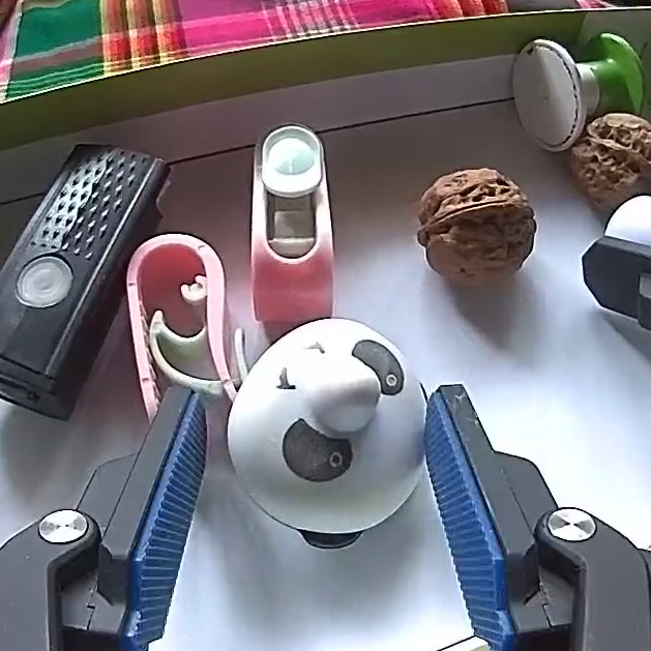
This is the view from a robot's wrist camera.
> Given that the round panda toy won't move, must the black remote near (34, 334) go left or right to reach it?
Right
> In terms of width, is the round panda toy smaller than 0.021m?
No
